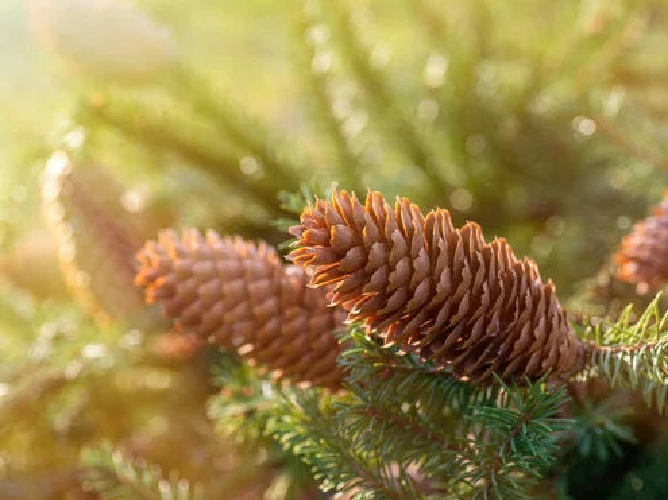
- Width of the small pine cone at 436,289 please. Give it in millimetres.
- around 45 mm
- What's the span of the small pine cone at 436,289 along its longest direction (millimetres)?
- around 100 mm
